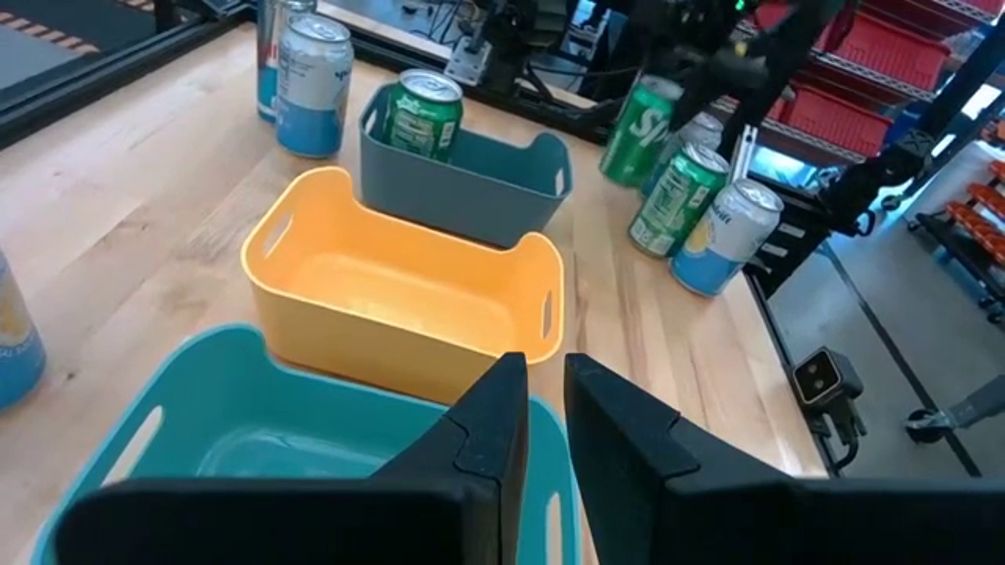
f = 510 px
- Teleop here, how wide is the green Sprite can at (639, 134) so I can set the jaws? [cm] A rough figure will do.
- 6 cm.
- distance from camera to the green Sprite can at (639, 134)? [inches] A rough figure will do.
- 25 in.
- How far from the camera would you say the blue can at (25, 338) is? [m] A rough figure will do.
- 0.26 m.
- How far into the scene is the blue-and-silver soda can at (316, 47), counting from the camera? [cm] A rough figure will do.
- 45 cm.
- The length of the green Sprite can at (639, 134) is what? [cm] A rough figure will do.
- 14 cm.
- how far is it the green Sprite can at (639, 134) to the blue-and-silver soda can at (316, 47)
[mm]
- 376 mm.
